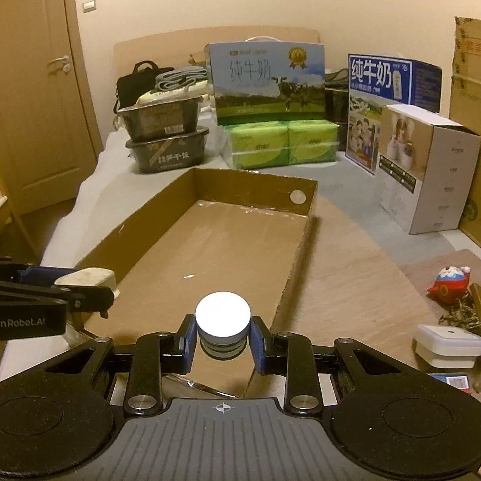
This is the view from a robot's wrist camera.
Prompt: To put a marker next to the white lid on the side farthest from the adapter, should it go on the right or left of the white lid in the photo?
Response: Right.

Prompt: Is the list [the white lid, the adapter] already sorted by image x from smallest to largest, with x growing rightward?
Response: No.

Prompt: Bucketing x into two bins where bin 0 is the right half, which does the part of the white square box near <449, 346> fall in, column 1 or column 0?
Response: Column 0.

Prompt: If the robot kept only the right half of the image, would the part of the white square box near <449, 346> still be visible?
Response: Yes.

